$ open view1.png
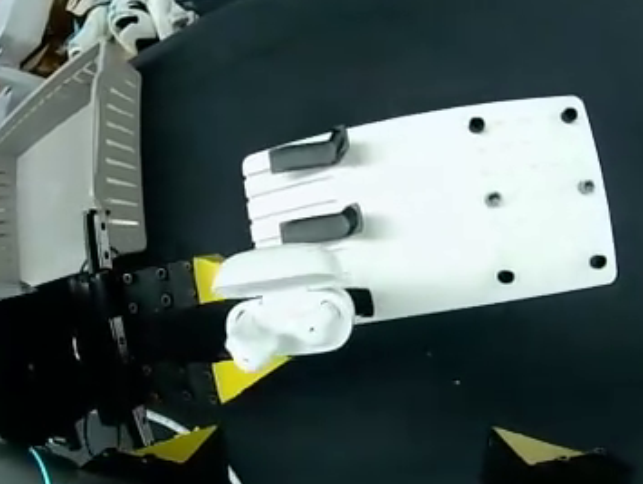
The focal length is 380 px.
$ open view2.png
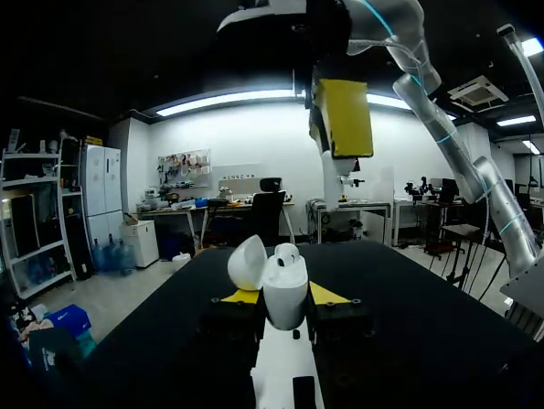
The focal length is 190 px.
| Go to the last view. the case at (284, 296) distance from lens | 8.6 cm |
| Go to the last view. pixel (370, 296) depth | 32.0 cm |
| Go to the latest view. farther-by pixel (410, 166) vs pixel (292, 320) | 284.3 cm |
